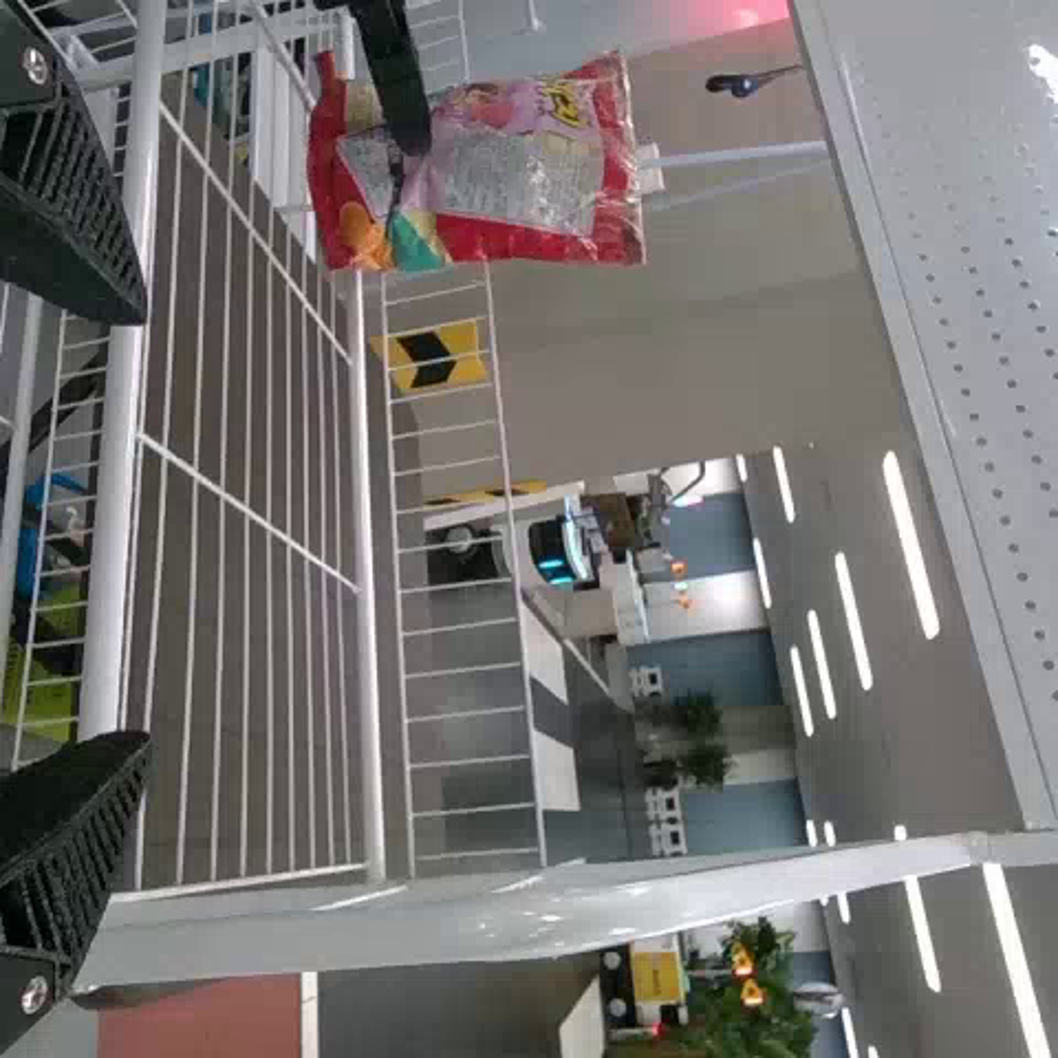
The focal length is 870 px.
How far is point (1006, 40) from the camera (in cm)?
57.4
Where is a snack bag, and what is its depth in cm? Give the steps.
Position in the image: (527, 175)
Edges: (309, 162), (635, 162)
Span in pixels = 635 - 309 = 326 px
True span: about 21.0 cm
Distance from the camera = focal length * true span / span in pixels = 870 * 21.0 / 326 = 56.0 cm
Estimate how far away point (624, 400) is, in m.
2.01
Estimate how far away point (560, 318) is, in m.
1.76
